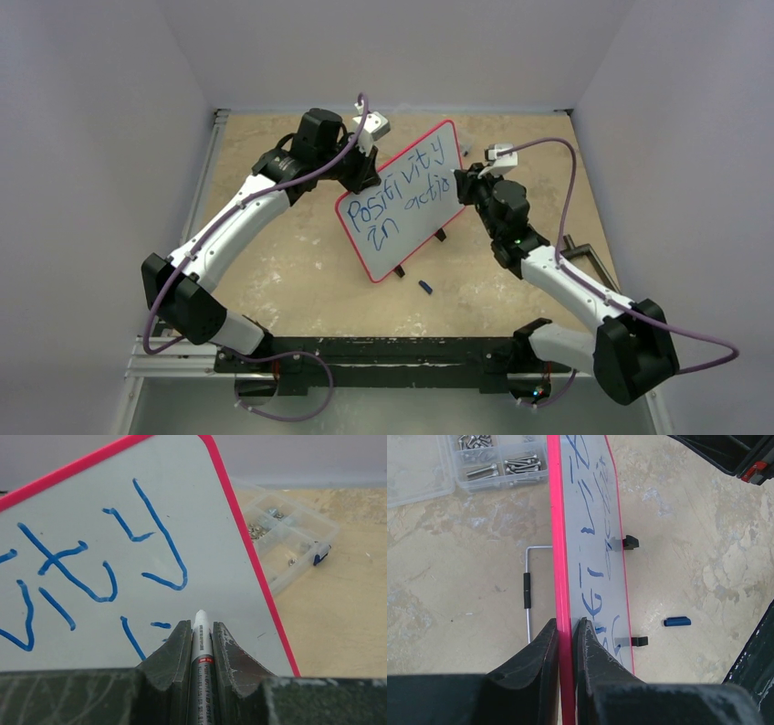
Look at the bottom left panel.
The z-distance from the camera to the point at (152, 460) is 160 mm.
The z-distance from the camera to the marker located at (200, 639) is 117 mm.
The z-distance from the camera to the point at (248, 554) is 197 mm.
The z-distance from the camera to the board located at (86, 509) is 159 mm.
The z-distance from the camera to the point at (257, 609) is 216 mm.
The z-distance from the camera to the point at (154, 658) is 92 mm.
